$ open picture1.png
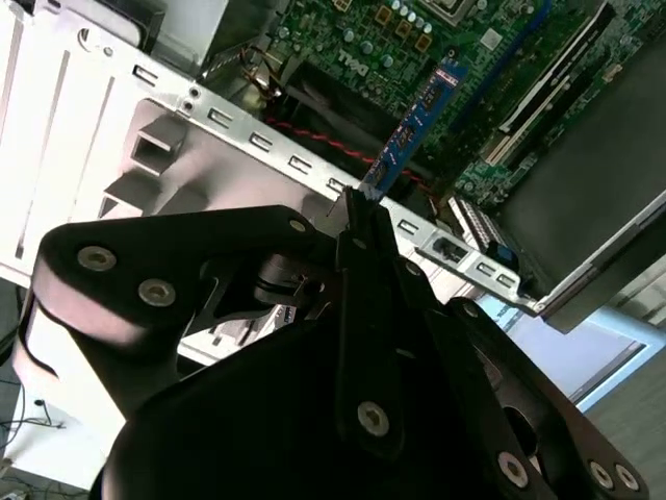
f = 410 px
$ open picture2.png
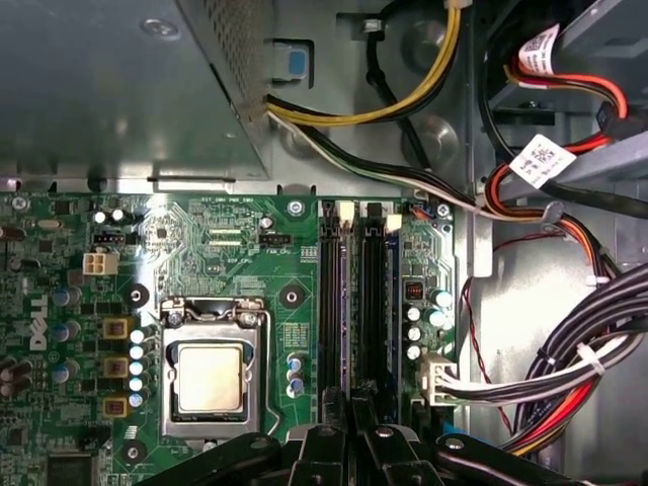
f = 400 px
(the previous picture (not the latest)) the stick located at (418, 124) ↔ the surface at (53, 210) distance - 41.7 centimeters
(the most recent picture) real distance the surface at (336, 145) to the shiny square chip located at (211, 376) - 12.4 centimeters
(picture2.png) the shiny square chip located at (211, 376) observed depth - 18.8 centimeters
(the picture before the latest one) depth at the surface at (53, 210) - 42.1 centimeters
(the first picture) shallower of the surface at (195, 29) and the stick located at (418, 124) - the stick located at (418, 124)
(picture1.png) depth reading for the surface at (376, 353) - 8.0 centimeters
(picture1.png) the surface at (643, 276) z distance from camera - 43.5 centimeters
